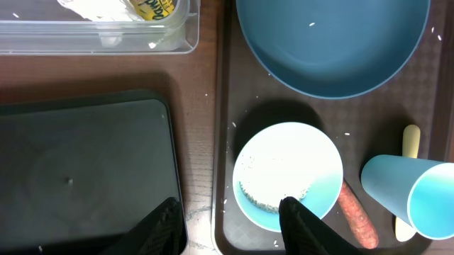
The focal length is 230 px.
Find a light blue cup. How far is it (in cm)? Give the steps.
Pixel: (408, 183)
Opposite edges: (405, 221), (413, 159)
Size in the image = √((413 - 405)² + (221 - 159)²) = 63 px
Real size ≈ 6.4 cm
Distance = focal length · real size / size in the image = 230 · 6.4 / 63 = 23.4 cm
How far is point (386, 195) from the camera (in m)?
0.25
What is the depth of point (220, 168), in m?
0.28
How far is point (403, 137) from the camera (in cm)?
29.4
